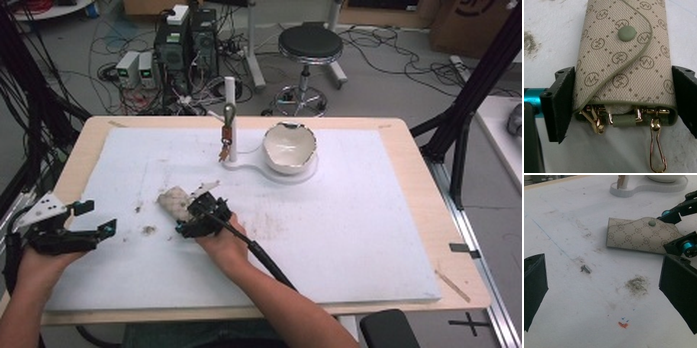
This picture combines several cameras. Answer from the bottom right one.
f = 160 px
The beige patterned key case located at (639, 236) has a depth from the camera of 22 centimetres.
From one end to the other, the beige patterned key case located at (639, 236) is roughly 10 centimetres.
